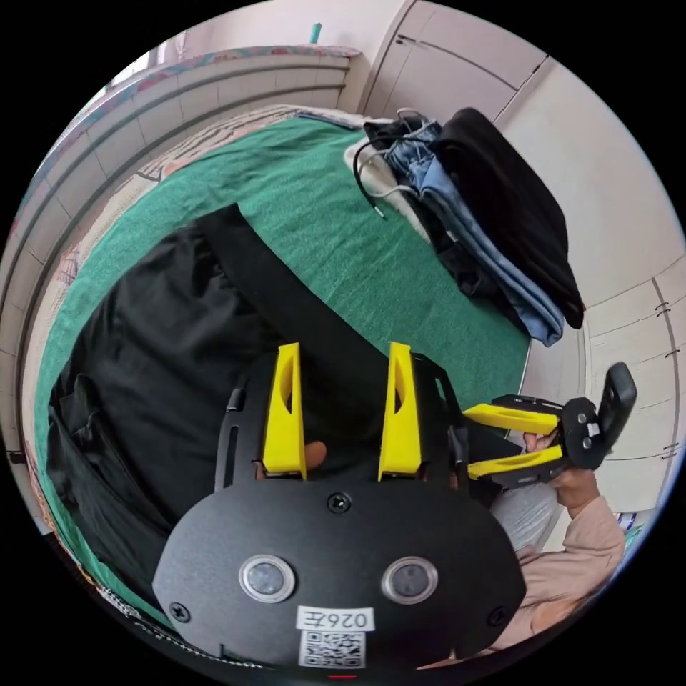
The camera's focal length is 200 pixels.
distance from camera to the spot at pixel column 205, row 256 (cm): 23.1
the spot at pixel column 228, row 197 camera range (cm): 27.1
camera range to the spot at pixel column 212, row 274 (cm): 23.4
